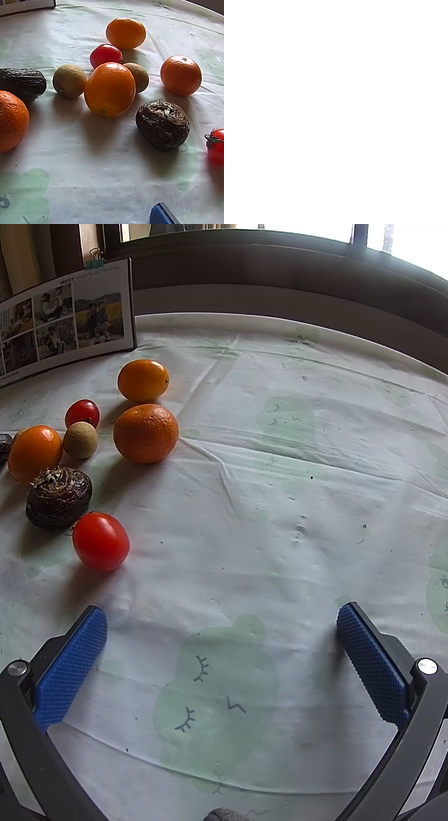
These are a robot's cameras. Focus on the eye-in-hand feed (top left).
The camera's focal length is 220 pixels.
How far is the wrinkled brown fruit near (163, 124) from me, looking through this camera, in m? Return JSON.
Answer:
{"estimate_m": 0.138}
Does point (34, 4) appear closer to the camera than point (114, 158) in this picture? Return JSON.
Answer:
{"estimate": false}
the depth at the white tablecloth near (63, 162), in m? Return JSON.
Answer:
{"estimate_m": 0.126}
